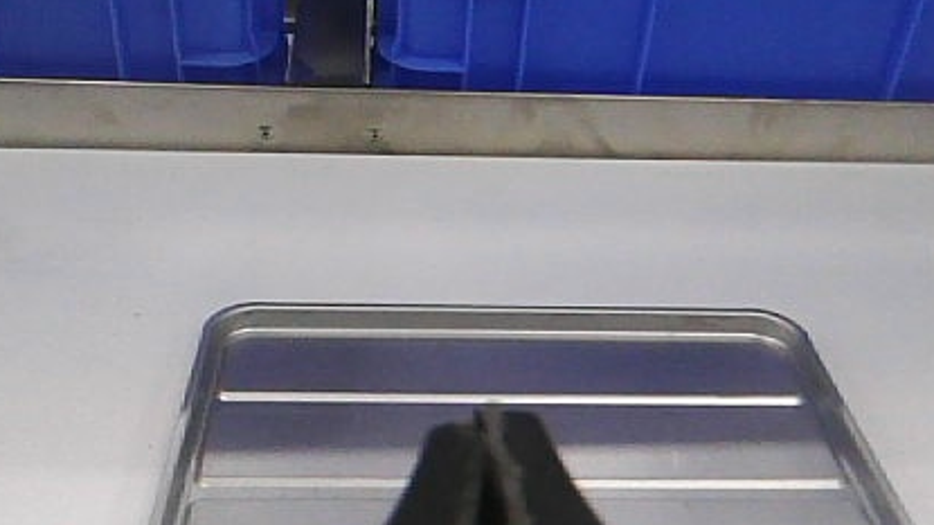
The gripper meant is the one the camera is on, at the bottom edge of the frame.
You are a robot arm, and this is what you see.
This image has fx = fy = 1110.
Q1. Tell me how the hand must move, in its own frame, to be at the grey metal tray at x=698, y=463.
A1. You'd move 7.5 cm right, 14.7 cm down and 22.8 cm forward.

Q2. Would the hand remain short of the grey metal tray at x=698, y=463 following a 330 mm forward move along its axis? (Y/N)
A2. N

